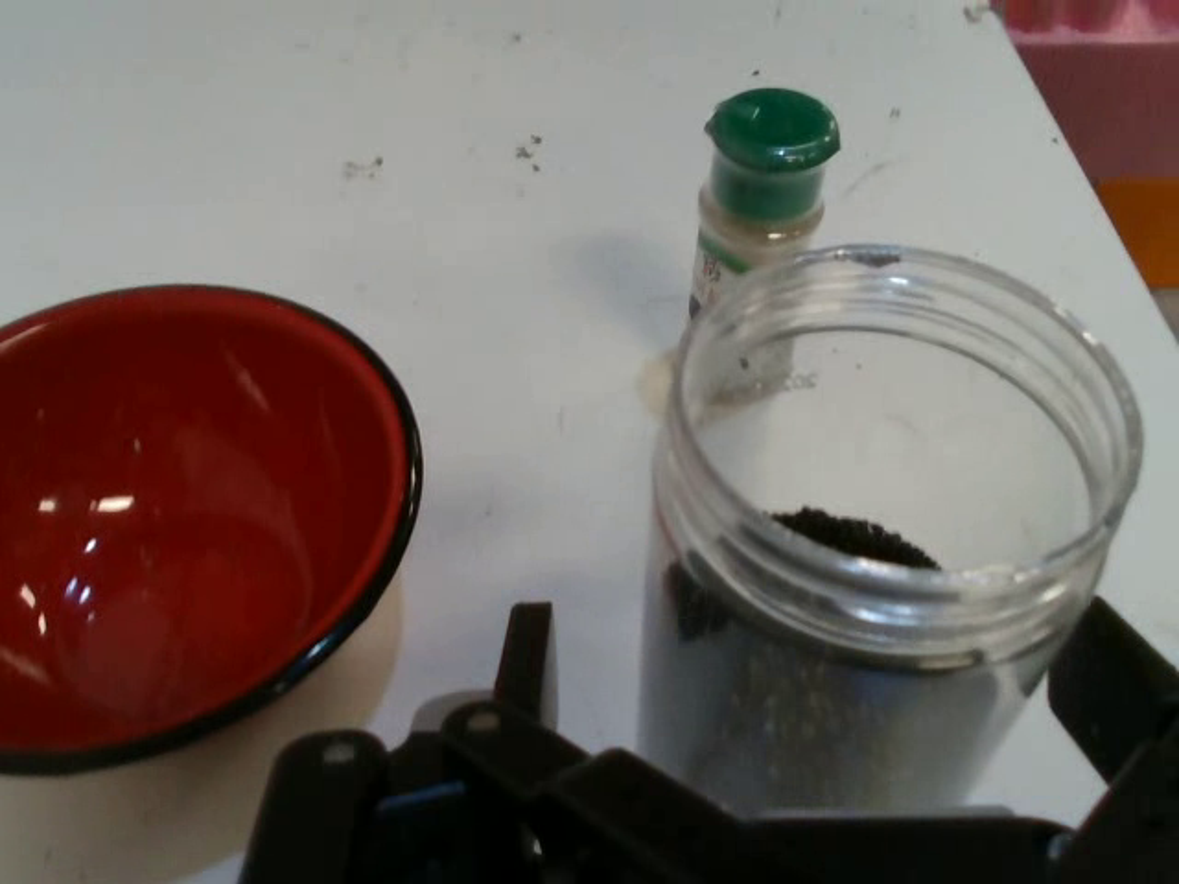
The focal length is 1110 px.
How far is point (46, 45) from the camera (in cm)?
54.2
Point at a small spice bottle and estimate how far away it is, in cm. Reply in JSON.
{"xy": [776, 137], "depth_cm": 31.7}
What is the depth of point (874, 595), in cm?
14.0
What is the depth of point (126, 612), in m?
0.337
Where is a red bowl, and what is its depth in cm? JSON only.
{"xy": [210, 452], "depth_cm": 35.2}
